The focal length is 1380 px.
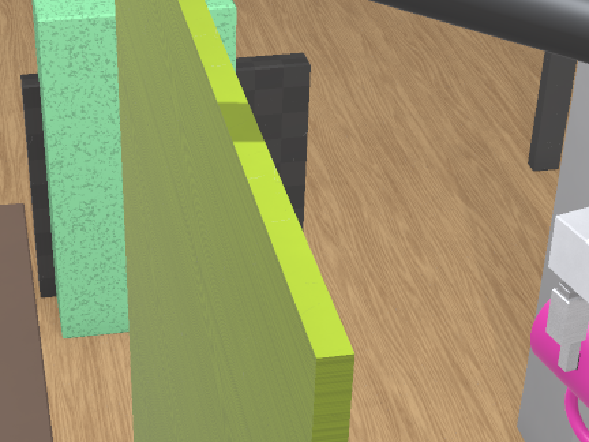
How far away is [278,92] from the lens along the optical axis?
2.69 meters

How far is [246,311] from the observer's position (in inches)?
34.97

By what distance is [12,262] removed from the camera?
1563mm

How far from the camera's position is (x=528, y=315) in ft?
9.31

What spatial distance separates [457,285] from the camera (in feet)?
9.58
